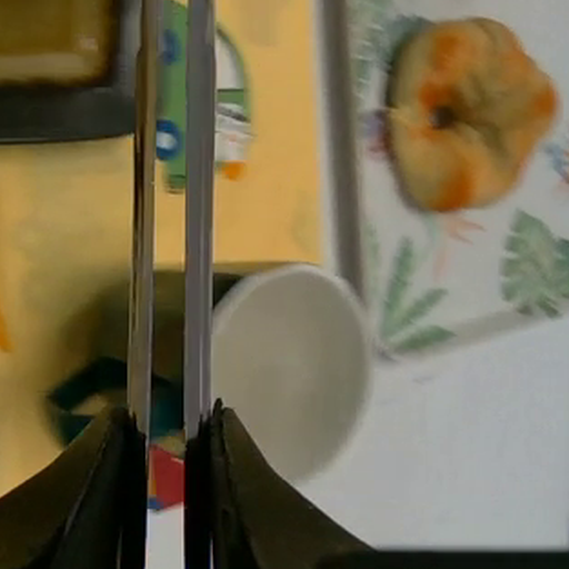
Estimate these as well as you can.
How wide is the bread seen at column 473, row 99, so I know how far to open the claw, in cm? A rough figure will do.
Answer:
10
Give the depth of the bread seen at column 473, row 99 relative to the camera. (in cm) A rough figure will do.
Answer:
40
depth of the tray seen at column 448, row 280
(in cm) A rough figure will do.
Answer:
46
